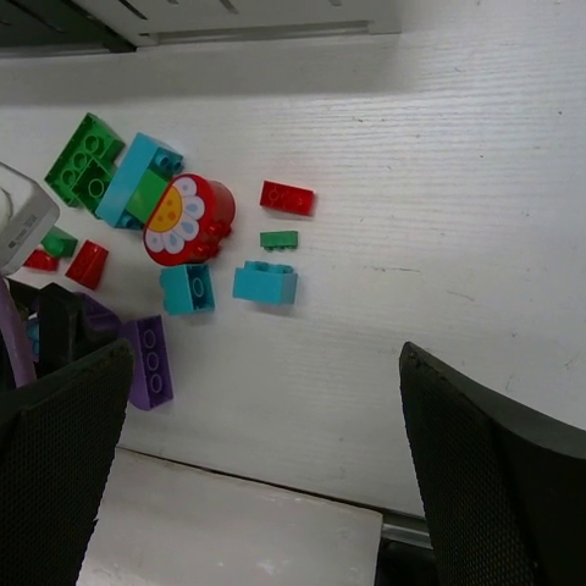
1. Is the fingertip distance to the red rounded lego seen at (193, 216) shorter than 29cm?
Yep.
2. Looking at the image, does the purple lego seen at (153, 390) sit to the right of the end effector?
Nope.
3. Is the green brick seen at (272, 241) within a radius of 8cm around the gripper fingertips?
Nope.
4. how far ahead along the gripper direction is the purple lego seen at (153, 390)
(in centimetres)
Estimated 8.0cm.
